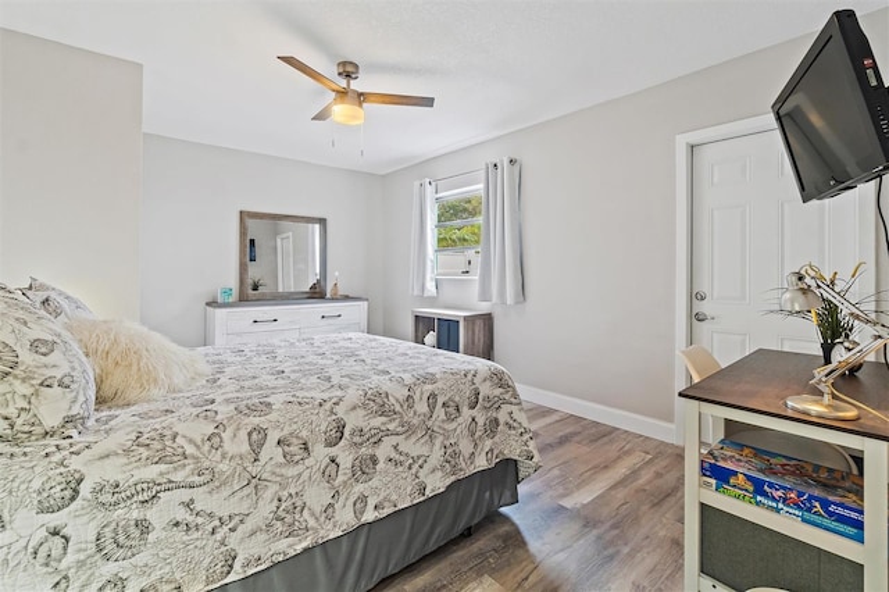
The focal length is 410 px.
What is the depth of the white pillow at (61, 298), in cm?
165.9
